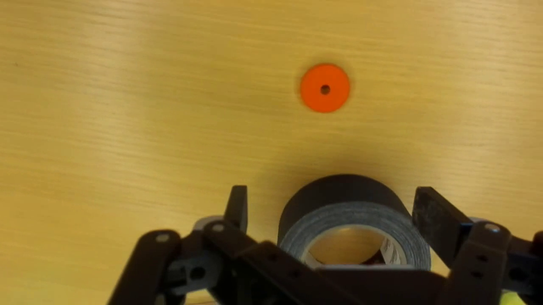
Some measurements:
Depth estimate for the surface at (132, 227), please. No need to be exact.

around 31 centimeters

What's the range from the camera to the surface at (358, 156)? No need to be exact.

around 26 centimeters

Tell me how far into the scene the surface at (311, 102) sits, measured from the camera. No need to be exact.

around 24 centimeters

Which is further off, the surface at (14, 228) or the surface at (407, 46)?

the surface at (14, 228)

What's the depth of the surface at (254, 20) in this frame? No need to be exact.

around 23 centimeters

If I'm looking through this camera, how far away is the surface at (449, 43)? No need to be exact.

around 23 centimeters

